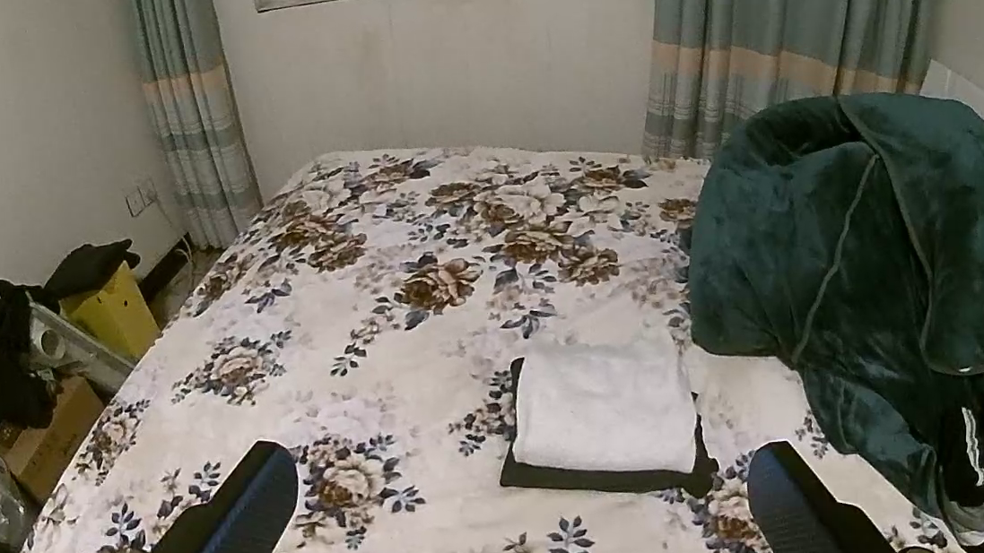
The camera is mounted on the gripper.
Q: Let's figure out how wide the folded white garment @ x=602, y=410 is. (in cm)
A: roughly 19.7cm
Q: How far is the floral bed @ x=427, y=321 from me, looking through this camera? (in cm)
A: roughly 81.1cm
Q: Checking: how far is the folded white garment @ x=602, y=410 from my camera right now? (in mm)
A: roughly 576mm
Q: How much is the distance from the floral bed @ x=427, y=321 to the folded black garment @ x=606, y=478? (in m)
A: roughly 0.366m
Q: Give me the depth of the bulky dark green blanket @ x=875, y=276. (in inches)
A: roughly 25.3in
